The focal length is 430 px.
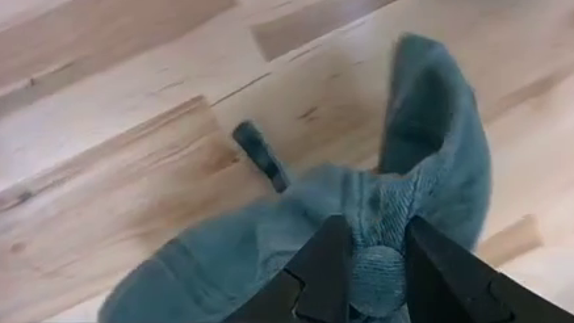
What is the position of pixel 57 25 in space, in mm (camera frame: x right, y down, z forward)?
(-112, -67, 222)

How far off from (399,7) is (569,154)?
0.175 m

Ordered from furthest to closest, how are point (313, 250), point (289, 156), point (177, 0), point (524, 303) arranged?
point (289, 156) > point (177, 0) > point (313, 250) > point (524, 303)

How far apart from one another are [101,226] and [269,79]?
125 mm

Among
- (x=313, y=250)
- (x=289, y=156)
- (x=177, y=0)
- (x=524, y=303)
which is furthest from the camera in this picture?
(x=289, y=156)

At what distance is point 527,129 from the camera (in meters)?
0.285

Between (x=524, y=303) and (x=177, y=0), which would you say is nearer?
(x=524, y=303)

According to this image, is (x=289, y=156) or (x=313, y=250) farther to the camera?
(x=289, y=156)

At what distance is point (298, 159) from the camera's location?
0.854ft

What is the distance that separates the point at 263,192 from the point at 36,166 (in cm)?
12.0

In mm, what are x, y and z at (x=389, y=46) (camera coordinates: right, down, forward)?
(63, -70, 254)

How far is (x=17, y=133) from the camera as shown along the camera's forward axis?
231 mm

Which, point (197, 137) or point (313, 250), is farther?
point (197, 137)

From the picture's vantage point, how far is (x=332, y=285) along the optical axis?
67 millimetres

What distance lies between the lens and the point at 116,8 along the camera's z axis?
22.5 cm

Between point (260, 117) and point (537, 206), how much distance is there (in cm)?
22.0

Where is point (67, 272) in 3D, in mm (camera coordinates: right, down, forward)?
(-123, 63, 253)

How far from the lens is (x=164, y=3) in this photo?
0.228m

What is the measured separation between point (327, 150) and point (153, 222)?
111mm

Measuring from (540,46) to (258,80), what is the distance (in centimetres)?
19.3

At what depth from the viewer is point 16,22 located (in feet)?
0.718

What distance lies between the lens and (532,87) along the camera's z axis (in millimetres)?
277

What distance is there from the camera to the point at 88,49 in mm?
227
